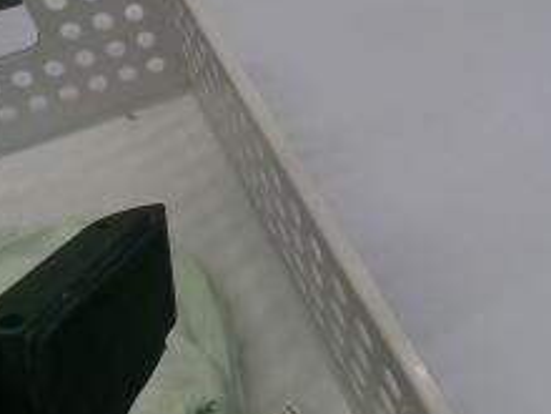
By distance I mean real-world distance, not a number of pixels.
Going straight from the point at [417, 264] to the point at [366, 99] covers 0.102 m.
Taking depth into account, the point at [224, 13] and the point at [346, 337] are 0.243 m apart.
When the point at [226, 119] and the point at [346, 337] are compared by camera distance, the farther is the point at [226, 119].
